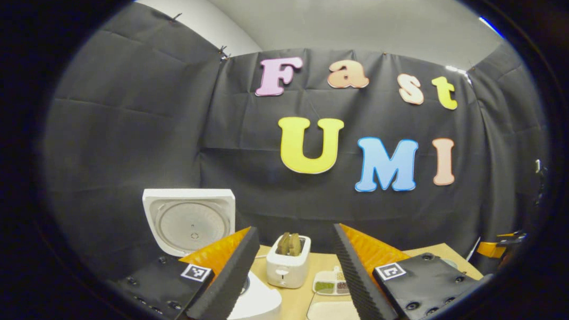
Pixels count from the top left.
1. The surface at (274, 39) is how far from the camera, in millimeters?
1966 mm
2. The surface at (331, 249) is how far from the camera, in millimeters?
854 mm
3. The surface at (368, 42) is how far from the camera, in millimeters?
1683 mm
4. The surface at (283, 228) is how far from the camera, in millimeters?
918 mm
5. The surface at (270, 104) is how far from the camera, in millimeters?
975 mm
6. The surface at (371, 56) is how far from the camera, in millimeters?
828 mm
